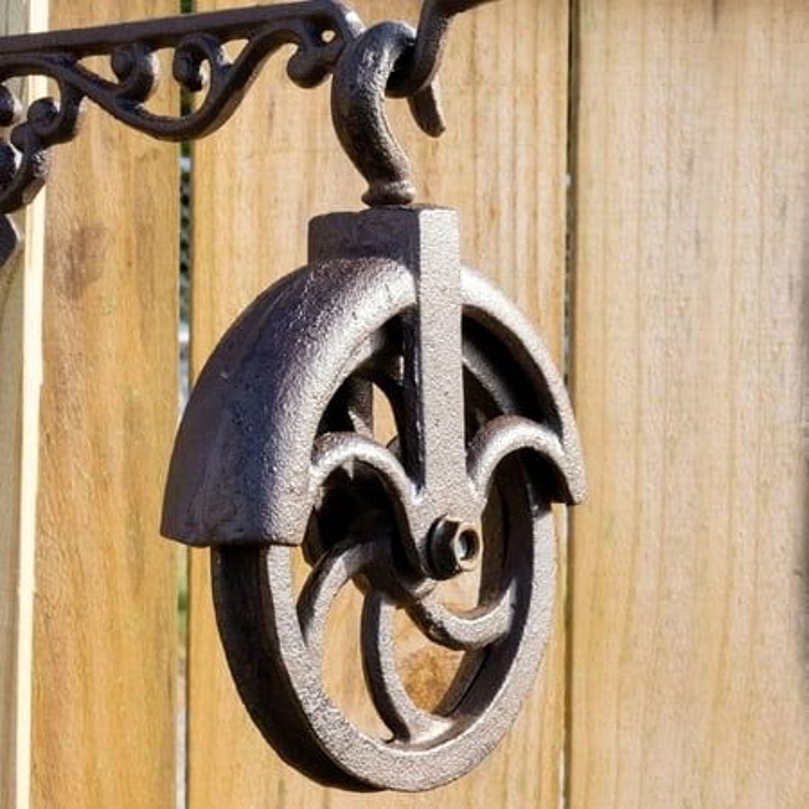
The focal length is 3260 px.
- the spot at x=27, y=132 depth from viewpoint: 1.61 m
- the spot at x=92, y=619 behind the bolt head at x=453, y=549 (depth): 0.34 m
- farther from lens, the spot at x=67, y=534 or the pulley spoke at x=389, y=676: the spot at x=67, y=534
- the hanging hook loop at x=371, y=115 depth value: 1.41 m
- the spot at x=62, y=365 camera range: 1.72 m
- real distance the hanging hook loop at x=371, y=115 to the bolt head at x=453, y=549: 0.19 m
